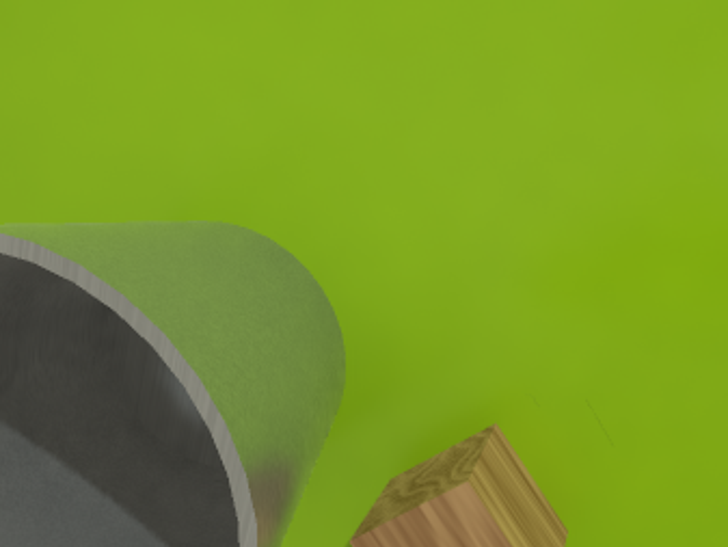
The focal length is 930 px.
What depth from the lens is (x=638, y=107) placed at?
18.0 centimetres

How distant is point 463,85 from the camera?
0.190 m

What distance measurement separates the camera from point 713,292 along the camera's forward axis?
18.3 centimetres

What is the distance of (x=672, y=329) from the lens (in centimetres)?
18.8

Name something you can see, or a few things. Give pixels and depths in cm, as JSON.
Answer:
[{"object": "cube", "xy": [463, 541], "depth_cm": 18.0}, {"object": "cup", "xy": [61, 450], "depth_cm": 20.9}]

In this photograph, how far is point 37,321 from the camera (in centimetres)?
20.3

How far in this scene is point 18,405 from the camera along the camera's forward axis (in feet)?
0.667

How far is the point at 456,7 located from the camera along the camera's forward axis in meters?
0.187

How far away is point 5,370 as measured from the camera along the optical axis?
0.655 ft
